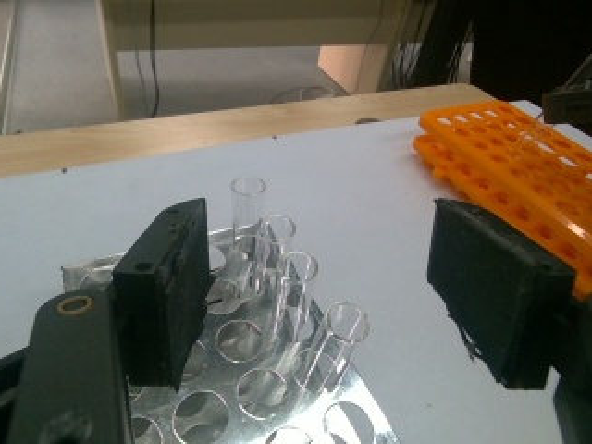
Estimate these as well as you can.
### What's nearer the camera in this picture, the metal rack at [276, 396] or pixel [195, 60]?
metal rack at [276, 396]

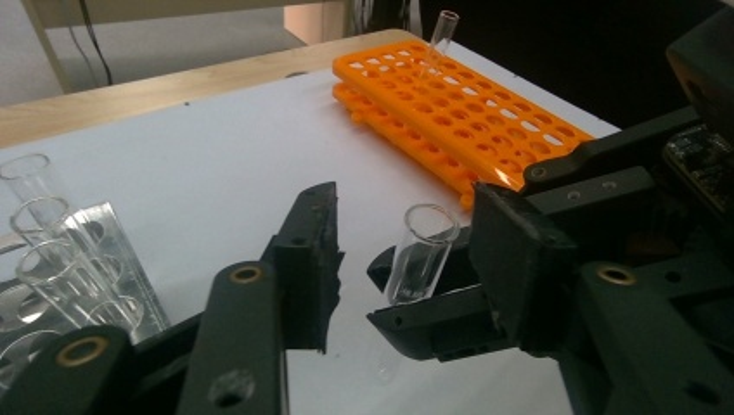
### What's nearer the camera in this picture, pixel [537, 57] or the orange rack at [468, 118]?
orange rack at [468, 118]

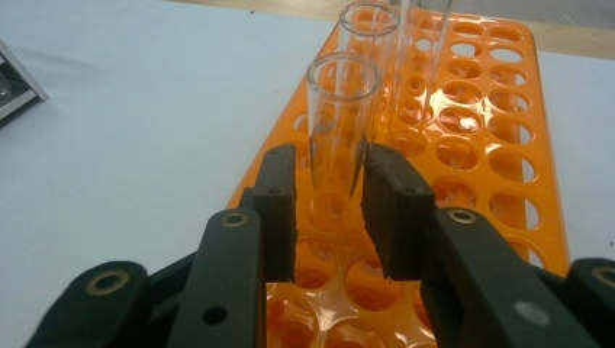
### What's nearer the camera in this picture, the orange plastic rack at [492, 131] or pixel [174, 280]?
pixel [174, 280]

